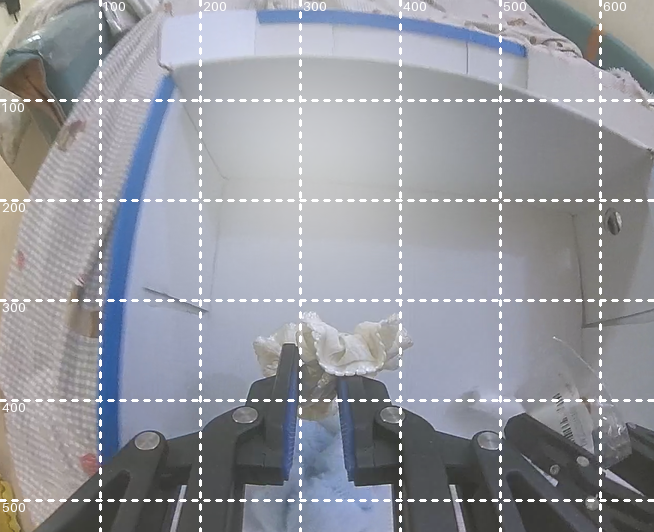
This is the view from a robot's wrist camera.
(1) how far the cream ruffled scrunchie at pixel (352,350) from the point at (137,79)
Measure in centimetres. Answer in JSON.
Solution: {"estimate_cm": 41.1}
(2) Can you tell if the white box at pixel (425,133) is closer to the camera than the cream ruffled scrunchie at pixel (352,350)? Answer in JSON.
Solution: {"estimate": false}
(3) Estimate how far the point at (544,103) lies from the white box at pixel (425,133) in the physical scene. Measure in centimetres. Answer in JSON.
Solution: {"estimate_cm": 7.8}
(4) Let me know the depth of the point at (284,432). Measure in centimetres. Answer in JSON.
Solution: {"estimate_cm": 7.3}
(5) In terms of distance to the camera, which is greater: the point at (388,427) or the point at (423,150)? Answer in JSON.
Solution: {"estimate": "point at (423,150)"}
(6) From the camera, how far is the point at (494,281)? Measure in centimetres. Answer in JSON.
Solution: {"estimate_cm": 23.4}
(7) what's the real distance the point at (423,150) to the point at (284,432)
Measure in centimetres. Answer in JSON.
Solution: {"estimate_cm": 18.7}
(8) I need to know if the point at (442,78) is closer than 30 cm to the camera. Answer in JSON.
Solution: {"estimate": true}
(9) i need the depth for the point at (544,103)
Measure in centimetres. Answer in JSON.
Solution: {"estimate_cm": 13.3}
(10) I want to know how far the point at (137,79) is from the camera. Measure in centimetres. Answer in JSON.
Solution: {"estimate_cm": 30.1}
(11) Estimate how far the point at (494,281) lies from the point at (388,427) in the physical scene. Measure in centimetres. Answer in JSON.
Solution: {"estimate_cm": 20.2}
